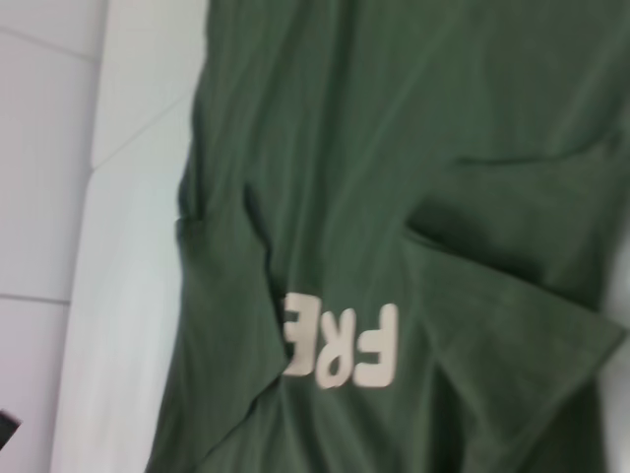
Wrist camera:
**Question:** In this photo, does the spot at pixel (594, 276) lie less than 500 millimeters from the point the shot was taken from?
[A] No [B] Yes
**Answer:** B

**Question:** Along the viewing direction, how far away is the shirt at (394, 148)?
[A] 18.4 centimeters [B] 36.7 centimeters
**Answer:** B

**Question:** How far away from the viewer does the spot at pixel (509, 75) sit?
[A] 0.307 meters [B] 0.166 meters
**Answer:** A

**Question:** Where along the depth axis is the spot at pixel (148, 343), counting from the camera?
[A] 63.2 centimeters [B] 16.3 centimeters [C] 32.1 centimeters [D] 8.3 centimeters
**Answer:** A

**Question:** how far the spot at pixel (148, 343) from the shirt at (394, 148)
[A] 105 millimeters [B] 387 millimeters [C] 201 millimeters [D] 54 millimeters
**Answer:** B

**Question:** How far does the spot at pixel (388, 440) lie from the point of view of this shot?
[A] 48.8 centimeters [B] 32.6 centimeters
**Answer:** B

